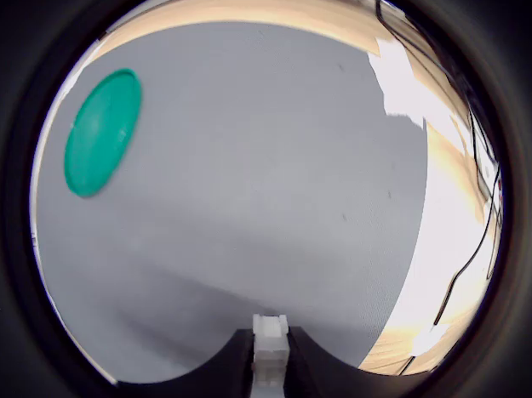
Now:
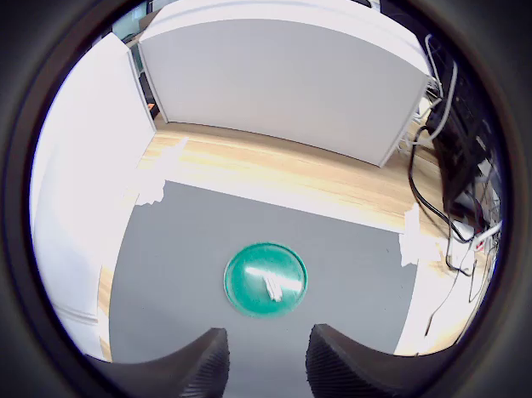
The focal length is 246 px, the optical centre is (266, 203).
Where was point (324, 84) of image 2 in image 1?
out of view
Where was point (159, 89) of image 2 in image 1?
out of view
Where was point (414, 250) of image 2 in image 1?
[413, 102]
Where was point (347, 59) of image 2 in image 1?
out of view
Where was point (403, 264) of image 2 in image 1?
[389, 114]
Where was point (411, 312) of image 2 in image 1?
[419, 251]
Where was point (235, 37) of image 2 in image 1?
out of view
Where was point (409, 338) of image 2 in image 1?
[406, 322]
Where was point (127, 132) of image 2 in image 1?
out of view
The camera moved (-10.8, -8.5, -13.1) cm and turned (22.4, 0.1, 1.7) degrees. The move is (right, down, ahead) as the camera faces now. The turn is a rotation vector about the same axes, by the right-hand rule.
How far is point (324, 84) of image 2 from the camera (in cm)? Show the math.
Match in image 1: out of view, so can't triangulate
Depth: about 20.8 cm
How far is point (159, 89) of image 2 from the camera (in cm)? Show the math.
Match in image 1: out of view, so can't triangulate
Depth: about 26.6 cm
